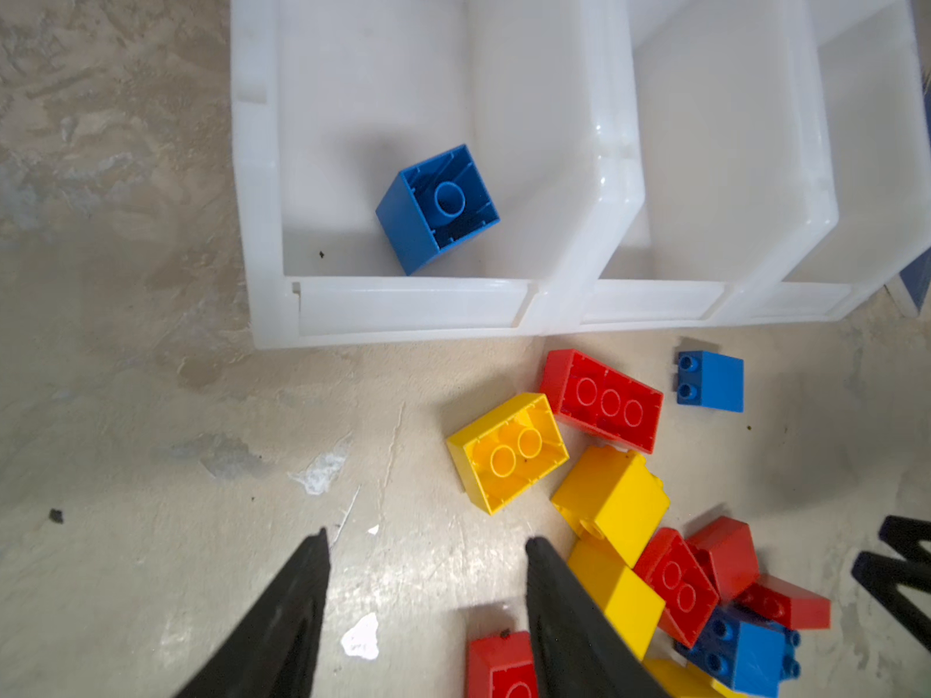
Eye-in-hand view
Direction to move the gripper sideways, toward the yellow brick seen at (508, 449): right.
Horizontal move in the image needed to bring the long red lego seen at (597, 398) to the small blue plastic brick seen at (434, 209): left.
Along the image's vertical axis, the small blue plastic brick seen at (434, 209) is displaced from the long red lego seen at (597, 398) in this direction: up.
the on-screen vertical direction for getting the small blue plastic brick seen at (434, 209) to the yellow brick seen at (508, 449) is down
